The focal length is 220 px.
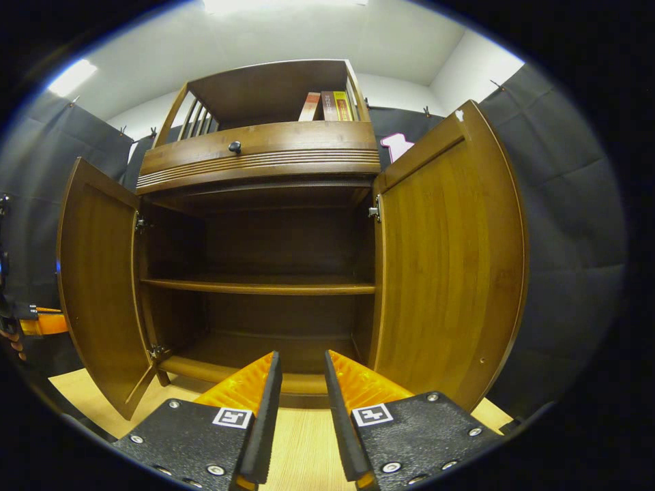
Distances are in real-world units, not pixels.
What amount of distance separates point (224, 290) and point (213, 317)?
49.0cm

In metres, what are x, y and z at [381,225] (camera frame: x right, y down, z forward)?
(0.095, -0.040, 0.374)

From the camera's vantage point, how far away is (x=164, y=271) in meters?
0.470

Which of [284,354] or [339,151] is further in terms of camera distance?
[284,354]

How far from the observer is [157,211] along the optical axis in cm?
44.1

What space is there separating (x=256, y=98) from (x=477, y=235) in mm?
905

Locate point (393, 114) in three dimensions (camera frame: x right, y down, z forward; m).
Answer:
(0.395, -0.807, 0.967)

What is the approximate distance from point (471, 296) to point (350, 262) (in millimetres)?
588

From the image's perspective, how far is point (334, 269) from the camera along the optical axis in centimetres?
74.1

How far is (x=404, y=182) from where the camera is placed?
281 mm

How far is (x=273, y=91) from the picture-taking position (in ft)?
2.024

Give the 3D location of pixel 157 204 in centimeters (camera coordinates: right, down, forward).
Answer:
(-43.7, -12.7, 43.4)

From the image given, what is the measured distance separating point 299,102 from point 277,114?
12.6cm

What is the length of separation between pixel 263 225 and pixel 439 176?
65.3 centimetres

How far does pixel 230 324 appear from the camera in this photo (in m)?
0.732

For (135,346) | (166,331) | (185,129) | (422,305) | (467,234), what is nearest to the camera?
(467,234)

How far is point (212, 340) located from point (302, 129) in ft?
2.532

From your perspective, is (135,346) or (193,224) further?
(193,224)

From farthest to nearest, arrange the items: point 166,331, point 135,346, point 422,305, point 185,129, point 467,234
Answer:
point 185,129 > point 166,331 > point 135,346 > point 422,305 > point 467,234

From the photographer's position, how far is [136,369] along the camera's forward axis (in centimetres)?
27.8

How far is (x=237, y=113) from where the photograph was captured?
2.369 feet

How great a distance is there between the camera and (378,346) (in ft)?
1.170

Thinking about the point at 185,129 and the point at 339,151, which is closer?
the point at 339,151
